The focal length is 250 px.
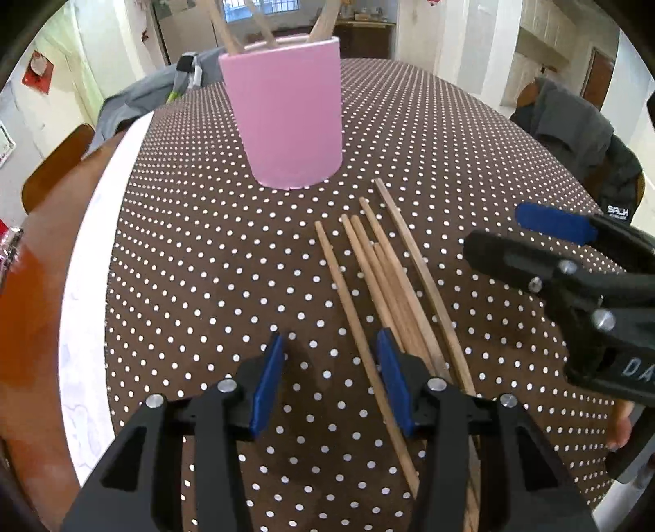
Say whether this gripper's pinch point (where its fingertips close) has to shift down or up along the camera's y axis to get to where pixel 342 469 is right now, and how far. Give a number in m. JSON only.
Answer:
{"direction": "down", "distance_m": 0.056}

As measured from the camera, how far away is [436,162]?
0.197m

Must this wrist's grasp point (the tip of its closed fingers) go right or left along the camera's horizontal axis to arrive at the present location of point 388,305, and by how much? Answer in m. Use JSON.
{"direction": "right", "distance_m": 0.032}

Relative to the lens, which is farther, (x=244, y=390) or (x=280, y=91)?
(x=280, y=91)

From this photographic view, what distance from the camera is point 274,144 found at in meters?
0.148

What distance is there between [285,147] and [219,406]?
0.495ft

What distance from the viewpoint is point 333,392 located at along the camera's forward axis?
111mm

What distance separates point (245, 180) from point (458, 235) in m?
0.168

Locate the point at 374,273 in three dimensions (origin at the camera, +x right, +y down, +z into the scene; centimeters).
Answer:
(2.5, 0.0, 14.1)

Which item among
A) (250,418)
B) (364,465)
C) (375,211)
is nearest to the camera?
(250,418)

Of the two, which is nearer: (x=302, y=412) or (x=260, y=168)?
(x=302, y=412)

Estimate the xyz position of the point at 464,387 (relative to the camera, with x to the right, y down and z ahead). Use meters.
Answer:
(0.066, 0.056, 0.102)

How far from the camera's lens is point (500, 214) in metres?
0.166

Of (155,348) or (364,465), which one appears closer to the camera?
(364,465)

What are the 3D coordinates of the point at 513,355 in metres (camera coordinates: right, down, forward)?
(0.106, 0.047, 0.111)

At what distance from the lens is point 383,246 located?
14.8cm

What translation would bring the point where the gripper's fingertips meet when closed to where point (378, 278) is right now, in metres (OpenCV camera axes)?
(0.027, -0.032, 0.009)

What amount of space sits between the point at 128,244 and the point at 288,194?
146 mm

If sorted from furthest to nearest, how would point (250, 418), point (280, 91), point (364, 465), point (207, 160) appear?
1. point (207, 160)
2. point (280, 91)
3. point (364, 465)
4. point (250, 418)

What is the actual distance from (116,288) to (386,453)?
0.210m

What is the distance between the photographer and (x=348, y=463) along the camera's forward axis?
0.303 ft

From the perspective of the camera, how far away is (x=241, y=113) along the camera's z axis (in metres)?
0.132

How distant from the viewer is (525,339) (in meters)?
0.115

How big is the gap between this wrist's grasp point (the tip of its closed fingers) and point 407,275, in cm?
5.7

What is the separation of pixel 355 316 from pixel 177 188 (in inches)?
7.68

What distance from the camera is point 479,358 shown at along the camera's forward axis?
0.373 feet

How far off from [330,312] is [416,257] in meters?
0.060
